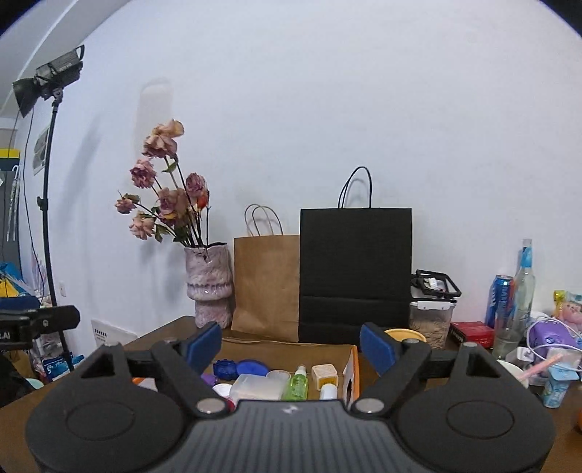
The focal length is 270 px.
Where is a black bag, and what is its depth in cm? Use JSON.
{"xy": [354, 253], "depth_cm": 57.5}
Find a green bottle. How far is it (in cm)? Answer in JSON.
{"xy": [295, 391], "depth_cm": 39.9}
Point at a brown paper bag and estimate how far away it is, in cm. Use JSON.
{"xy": [265, 260], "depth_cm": 69.9}
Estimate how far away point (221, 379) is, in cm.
47.5
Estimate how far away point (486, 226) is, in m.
0.56
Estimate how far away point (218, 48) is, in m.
0.71
